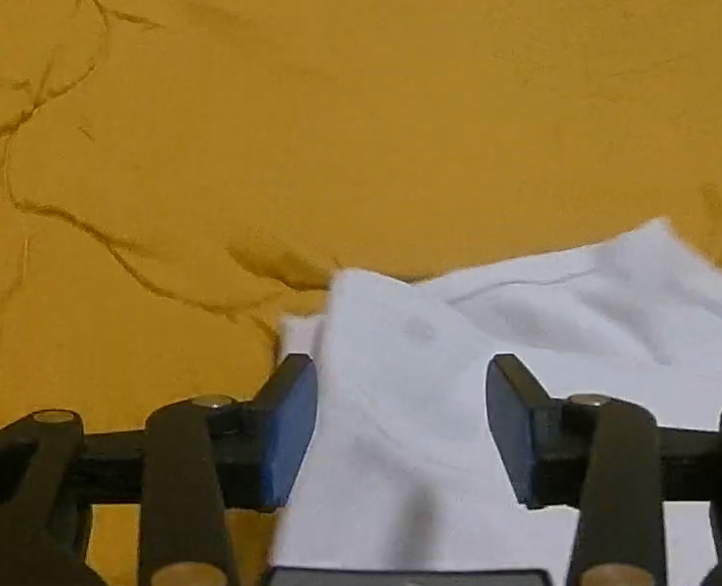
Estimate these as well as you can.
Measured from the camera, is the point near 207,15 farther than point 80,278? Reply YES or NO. YES
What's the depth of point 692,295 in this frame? 0.277 m
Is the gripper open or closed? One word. Open
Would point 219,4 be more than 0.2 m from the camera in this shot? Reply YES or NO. YES
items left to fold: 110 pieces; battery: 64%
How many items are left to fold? There are 110 pieces left to fold.
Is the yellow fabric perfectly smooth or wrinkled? The yellow fabric is wrinkled, especially on the left side.
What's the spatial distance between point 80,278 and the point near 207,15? 0.173 m
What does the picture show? A black gripper is positioned over a white cloth lying on a wrinkled mustard-yellow fabric surface.
